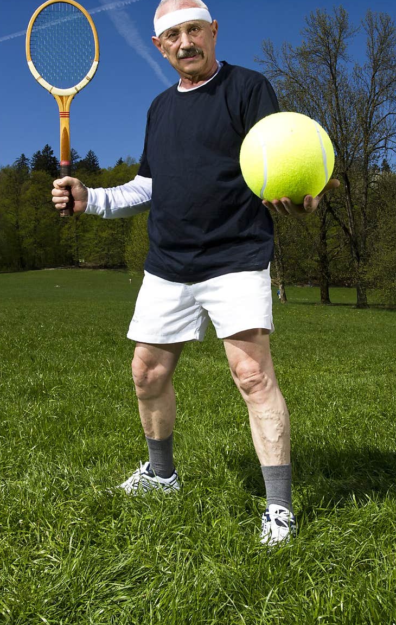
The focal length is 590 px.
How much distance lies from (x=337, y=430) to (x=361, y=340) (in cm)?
855

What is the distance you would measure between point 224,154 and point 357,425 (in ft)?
9.64

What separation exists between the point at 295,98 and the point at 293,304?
10.1 meters

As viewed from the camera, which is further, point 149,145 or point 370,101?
point 370,101

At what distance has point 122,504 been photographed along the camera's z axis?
3.17 metres

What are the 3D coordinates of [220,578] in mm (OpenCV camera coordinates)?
(95, 1110, 2523)

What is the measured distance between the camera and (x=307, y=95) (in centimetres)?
2883

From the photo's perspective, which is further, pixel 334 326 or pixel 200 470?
pixel 334 326

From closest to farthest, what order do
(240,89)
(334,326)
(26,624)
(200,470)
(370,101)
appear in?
(26,624)
(240,89)
(200,470)
(334,326)
(370,101)

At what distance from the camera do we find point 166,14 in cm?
300

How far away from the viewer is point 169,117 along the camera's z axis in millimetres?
3129

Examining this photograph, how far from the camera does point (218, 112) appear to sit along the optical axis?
9.67ft

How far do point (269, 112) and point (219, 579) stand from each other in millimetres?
2100

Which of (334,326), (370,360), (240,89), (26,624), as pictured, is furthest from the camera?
(334,326)

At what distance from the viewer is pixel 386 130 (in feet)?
99.4

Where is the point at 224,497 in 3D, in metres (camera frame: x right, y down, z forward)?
(0.14, 1.00, 3.23)

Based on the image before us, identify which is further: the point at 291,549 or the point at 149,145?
the point at 149,145

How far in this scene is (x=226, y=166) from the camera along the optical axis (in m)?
2.94

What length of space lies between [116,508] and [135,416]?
6.03ft

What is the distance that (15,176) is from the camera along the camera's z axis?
76278mm

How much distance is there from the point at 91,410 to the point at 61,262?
249 feet

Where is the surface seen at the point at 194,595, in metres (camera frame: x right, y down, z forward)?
(-0.01, 1.13, 2.41)

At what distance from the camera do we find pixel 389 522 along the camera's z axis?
308 centimetres
